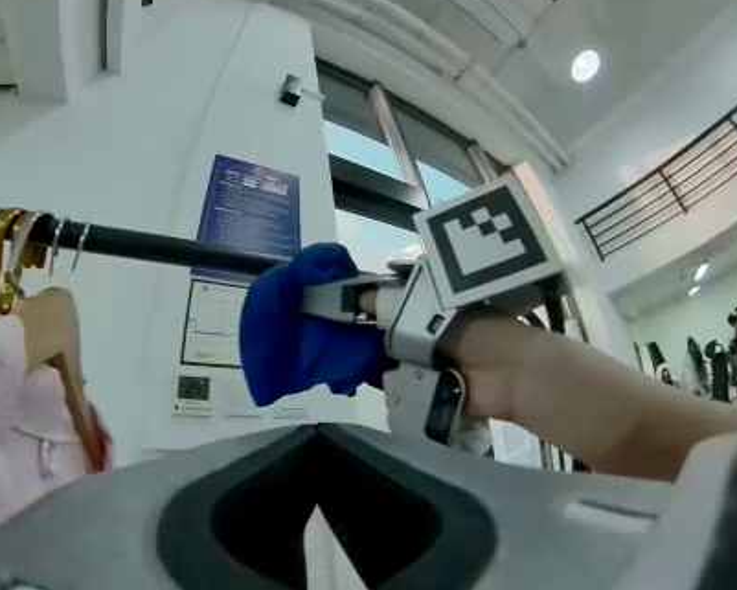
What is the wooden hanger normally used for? Hanging up clothes
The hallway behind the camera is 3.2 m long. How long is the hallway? 3.2 m
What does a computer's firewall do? It monitors network traffic and blocks connections that its rules don't allow.
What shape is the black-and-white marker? Square
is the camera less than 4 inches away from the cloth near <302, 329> nope
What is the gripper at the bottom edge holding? It doesn't appear to be holding anything.
